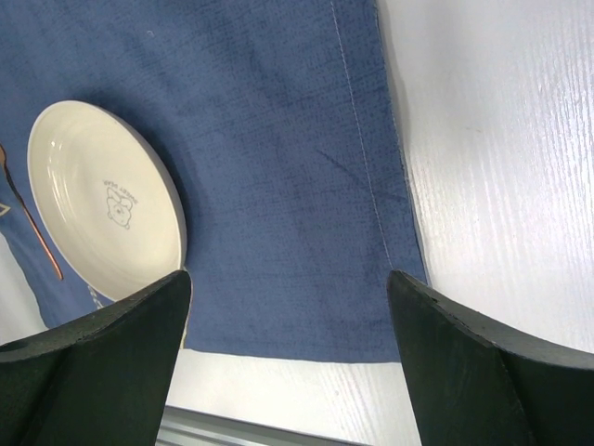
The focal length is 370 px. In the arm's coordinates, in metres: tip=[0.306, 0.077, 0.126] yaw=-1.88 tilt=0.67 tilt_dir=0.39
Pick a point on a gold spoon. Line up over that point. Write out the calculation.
Gold spoon: pixel (3, 152)
Spot straight below the gripper: (364, 203)
Error right in the picture ≈ -0.424 m
Error up in the picture ≈ -0.003 m
Picture right, in the arm's axes = (cos(yaw), sin(yaw)) = (cos(-1.88), sin(-1.88)) = (-0.304, -0.953)
Picture up, in the arm's axes = (-sin(yaw), cos(yaw)) = (0.953, -0.304)
Move = error right · picture right + error up · picture up = -0.424 · (-0.304, -0.953) + (-0.003) · (0.953, -0.304) = (0.126, 0.405) m
Goal = tip + move = (0.306, 0.077) + (0.126, 0.405) = (0.432, 0.482) m
Distance to move = √(0.126² + 0.405²) = 0.424 m
Lined up already (within 0.02 m)? 0.424 ≥ 0.02, so no
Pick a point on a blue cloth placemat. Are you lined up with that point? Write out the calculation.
Blue cloth placemat: pixel (258, 98)
Spot straight below the gripper: (364, 203)
Error right in the picture ≈ -0.077 m
Error up in the picture ≈ 0.064 m
Picture right, in the arm's axes = (cos(yaw), sin(yaw)) = (cos(-1.88), sin(-1.88)) = (-0.304, -0.953)
Picture up, in the arm's axes = (-sin(yaw), cos(yaw)) = (0.953, -0.304)
Move = error right · picture right + error up · picture up = -0.077 · (-0.304, -0.953) + 0.064 · (0.953, -0.304) = (0.084, 0.054) m
Goal = tip + move = (0.306, 0.077) + (0.084, 0.054) = (0.390, 0.131) m
Distance to move = √(0.084² + 0.054²) = 0.100 m
Lined up (within 0.02 m)? 0.100 ≥ 0.02, so no
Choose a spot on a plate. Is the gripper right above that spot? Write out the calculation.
Plate: pixel (106, 195)
Spot straight below the gripper: (364, 203)
Error right in the picture ≈ -0.253 m
Error up in the picture ≈ -0.029 m (as if seen from straight overhead; perspective puts the point's pixel above the landing spot)
Picture right, in the arm's axes = (cos(yaw), sin(yaw)) = (cos(-1.88), sin(-1.88)) = (-0.304, -0.953)
Picture up, in the arm's axes = (-sin(yaw), cos(yaw)) = (0.953, -0.304)
Move = error right · picture right + error up · picture up = -0.253 · (-0.304, -0.953) + (-0.029) · (0.953, -0.304) = (0.049, 0.250) m
Goal = tip + move = (0.306, 0.077) + (0.049, 0.250) = (0.355, 0.327) m
Distance to move = √(0.049² + 0.250²) = 0.255 m
Lined up (within 0.02 m)? 0.255 ≥ 0.02, so no
